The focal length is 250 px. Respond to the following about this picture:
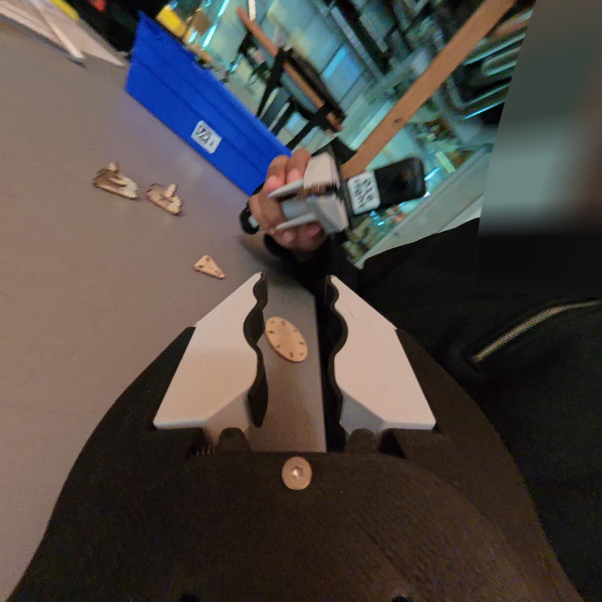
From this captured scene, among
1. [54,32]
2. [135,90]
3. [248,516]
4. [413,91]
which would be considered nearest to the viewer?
[248,516]

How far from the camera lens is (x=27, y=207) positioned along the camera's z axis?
6.13 inches

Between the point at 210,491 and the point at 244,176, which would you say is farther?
the point at 244,176

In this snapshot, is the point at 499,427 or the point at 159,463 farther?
the point at 499,427

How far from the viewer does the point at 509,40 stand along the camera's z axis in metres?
2.038

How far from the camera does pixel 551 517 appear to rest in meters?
0.155

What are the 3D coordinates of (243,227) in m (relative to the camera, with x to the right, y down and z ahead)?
(-0.066, -0.085, 0.290)

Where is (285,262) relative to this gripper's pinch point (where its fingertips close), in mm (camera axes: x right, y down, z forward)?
(-25, -47, 246)

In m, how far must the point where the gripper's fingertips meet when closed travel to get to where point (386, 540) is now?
0.124

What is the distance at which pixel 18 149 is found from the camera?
180 millimetres

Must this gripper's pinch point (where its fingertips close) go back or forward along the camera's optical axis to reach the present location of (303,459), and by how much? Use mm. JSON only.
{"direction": "back", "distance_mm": 100}

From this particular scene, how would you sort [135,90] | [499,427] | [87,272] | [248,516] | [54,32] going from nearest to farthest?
[248,516]
[87,272]
[499,427]
[54,32]
[135,90]

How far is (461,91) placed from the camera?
125.30 inches

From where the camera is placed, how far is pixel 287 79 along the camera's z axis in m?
1.406

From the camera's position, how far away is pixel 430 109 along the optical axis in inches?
164.77

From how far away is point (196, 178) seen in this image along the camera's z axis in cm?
37.4

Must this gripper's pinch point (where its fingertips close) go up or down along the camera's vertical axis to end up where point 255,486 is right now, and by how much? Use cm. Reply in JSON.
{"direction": "down", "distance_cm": 5.0}

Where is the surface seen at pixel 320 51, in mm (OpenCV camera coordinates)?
(382, -4863, 4918)

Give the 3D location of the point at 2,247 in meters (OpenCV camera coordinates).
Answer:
(-0.154, -0.028, 0.131)

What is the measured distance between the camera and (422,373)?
0.076 meters

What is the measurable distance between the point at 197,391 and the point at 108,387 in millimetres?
84

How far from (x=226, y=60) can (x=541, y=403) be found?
22.976 feet

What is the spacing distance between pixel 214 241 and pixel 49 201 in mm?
137

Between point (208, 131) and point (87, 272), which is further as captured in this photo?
point (208, 131)

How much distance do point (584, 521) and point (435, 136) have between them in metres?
5.802

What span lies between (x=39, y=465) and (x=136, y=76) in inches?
21.14

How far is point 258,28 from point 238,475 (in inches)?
74.45
